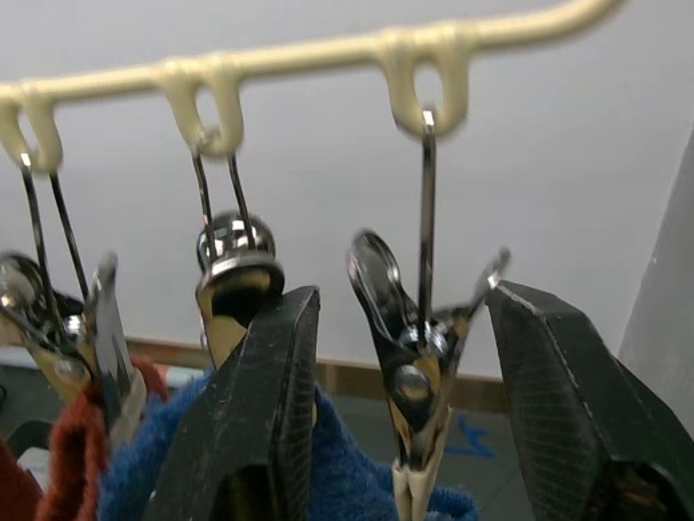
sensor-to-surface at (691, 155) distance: 75 centimeters
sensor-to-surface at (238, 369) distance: 7 centimeters
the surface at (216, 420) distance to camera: 7 centimeters
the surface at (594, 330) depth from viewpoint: 8 centimeters
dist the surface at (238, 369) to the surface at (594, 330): 5 centimeters
